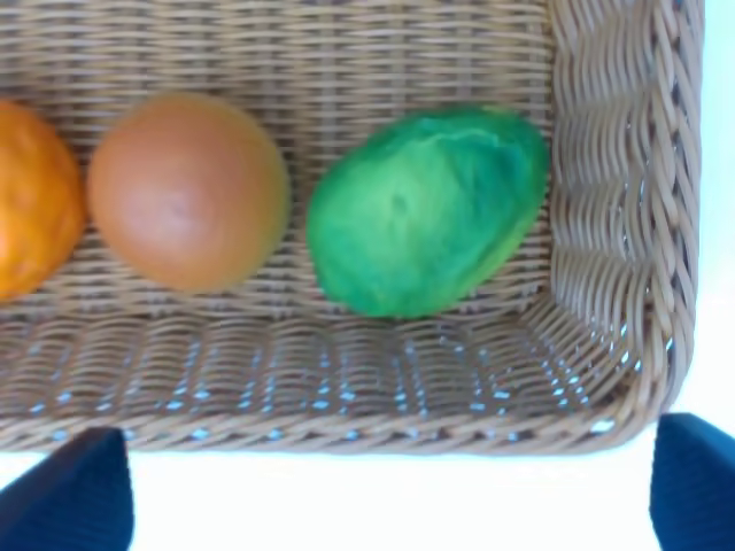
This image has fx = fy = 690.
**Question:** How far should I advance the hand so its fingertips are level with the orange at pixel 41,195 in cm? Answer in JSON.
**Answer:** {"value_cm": 12.7}

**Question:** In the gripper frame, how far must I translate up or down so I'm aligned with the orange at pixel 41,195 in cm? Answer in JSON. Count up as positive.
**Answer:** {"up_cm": 1.2}

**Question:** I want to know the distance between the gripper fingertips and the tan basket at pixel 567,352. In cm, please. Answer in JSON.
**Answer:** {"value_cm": 13.8}

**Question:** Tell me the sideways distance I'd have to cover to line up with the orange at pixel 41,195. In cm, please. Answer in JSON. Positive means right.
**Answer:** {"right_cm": -11.2}

